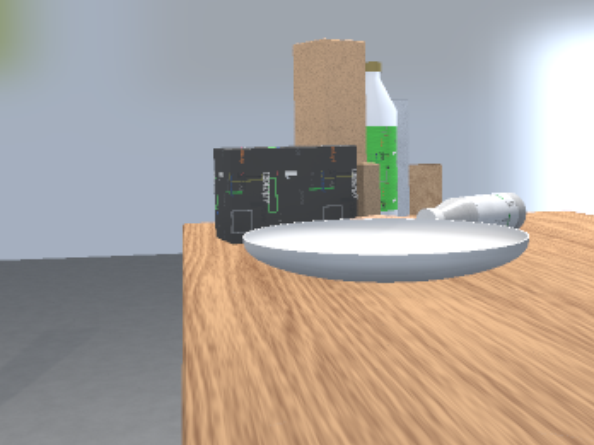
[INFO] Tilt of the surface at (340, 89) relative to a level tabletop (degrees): 90
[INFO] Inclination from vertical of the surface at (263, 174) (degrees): 0
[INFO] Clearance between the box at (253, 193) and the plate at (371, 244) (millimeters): 73
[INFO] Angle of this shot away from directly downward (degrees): 84
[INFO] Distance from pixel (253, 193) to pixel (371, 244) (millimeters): 149
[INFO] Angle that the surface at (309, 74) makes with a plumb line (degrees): 0
